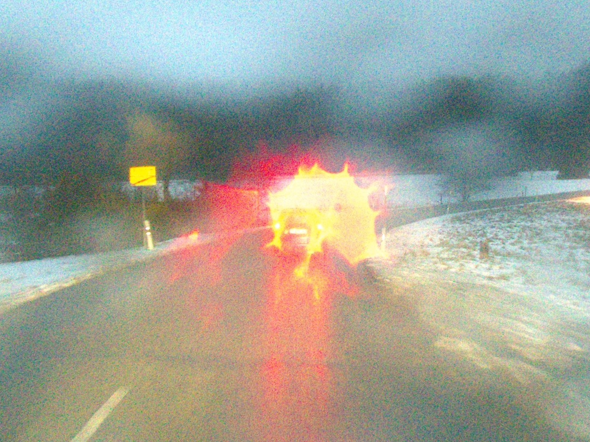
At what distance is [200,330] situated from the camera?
9.64 metres

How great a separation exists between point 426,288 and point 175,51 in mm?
13332

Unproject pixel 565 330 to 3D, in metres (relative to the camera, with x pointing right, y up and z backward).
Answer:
(3.70, -1.43, -10.10)

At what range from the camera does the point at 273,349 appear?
8.46 m

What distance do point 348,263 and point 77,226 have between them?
19558 millimetres

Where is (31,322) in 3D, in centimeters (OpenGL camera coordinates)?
(-361, -132, -1003)

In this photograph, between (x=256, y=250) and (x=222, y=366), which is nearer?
(x=222, y=366)

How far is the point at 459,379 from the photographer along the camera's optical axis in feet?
23.8

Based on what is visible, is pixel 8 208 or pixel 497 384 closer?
pixel 497 384

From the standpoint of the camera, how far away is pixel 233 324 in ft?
33.5

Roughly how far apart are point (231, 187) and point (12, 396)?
41397 mm

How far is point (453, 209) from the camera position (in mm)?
70906

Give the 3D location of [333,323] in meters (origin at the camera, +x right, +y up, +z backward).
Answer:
(0.54, -1.37, -10.25)

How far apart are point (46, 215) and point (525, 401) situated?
3244 centimetres

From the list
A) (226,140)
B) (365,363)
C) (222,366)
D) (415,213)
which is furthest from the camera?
(226,140)

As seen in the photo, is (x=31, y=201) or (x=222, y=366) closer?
(x=222, y=366)

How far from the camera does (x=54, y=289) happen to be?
13.2m

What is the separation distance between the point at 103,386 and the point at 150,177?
18.4 meters

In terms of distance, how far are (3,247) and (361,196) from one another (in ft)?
62.6

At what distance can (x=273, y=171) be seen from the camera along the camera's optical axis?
50227 millimetres

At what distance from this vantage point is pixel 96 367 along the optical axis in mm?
7245

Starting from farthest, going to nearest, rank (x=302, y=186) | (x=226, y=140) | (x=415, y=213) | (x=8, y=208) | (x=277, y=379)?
1. (x=226, y=140)
2. (x=8, y=208)
3. (x=415, y=213)
4. (x=302, y=186)
5. (x=277, y=379)

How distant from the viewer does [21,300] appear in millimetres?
11629
